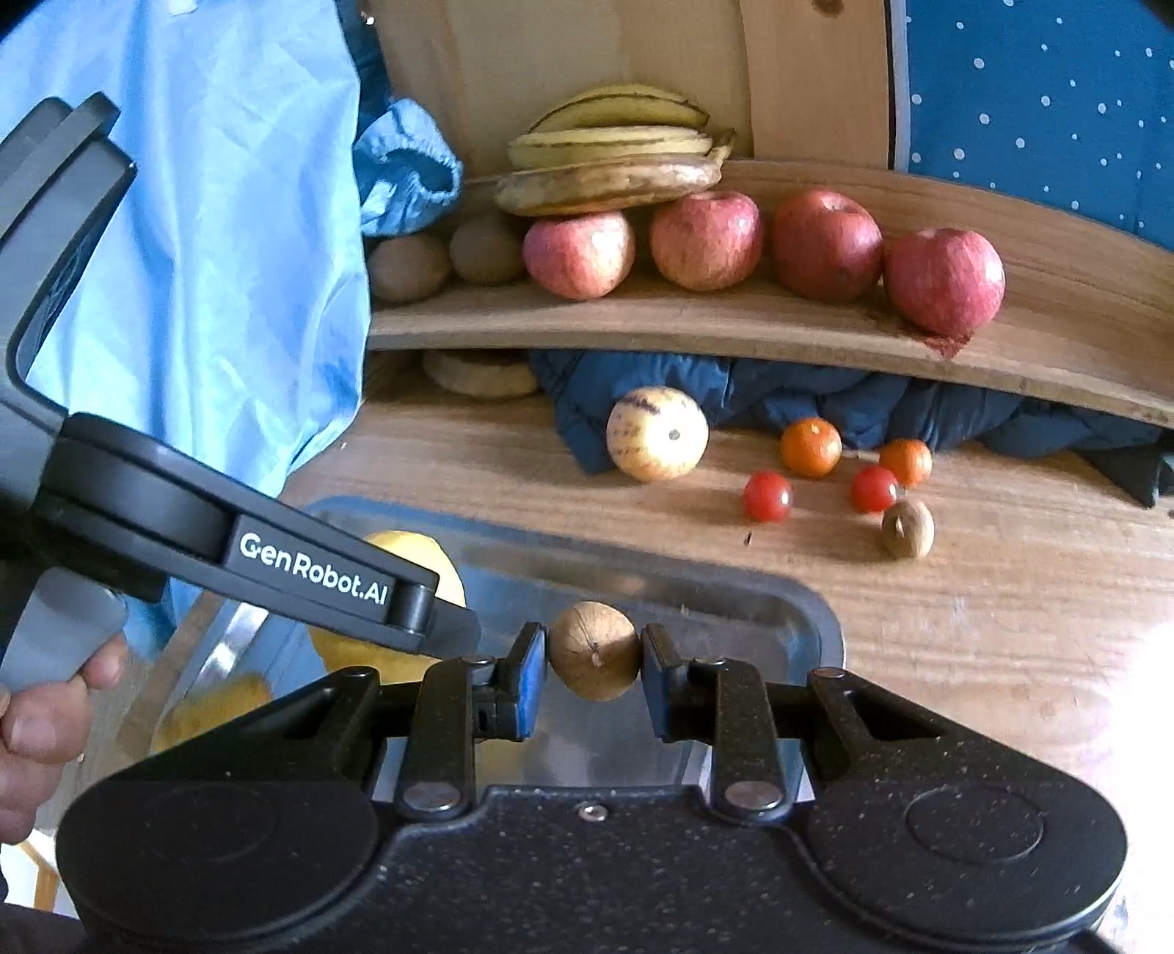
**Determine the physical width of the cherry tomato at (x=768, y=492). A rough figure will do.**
1in

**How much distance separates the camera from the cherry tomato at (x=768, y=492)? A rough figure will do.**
10in

